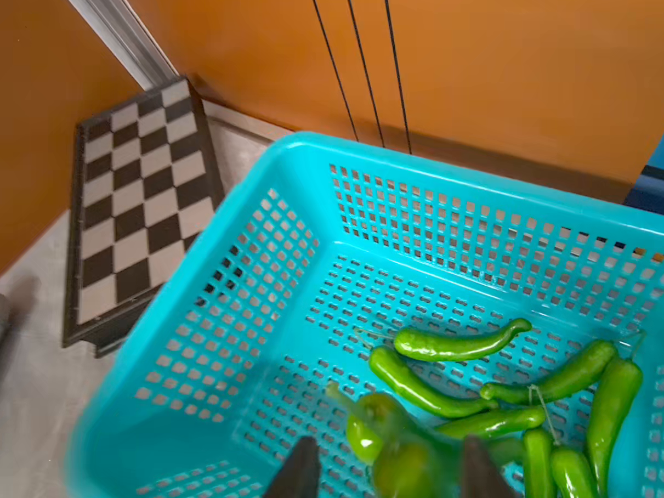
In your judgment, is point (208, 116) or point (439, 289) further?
point (208, 116)

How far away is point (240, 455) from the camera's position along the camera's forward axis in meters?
0.304

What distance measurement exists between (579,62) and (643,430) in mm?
232

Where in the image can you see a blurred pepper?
(414, 482)

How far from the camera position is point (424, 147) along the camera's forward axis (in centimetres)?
37.3

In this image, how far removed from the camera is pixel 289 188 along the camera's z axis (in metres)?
0.327

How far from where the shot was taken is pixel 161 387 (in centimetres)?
27.5

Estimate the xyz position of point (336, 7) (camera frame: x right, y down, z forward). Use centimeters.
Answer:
(0.6, -18.9, 31.0)

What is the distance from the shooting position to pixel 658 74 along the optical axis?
0.630 ft

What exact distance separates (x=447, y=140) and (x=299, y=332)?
8.65 inches

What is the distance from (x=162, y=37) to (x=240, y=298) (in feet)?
1.317

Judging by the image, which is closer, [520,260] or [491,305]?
[520,260]

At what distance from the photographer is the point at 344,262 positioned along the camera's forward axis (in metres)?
0.362

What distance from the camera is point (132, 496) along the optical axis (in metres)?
0.226

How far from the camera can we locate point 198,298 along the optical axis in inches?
11.19

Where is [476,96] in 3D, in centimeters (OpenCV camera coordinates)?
(12.0, -11.7, 28.9)

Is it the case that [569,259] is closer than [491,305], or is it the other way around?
[569,259]

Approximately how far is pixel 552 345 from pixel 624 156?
0.144m
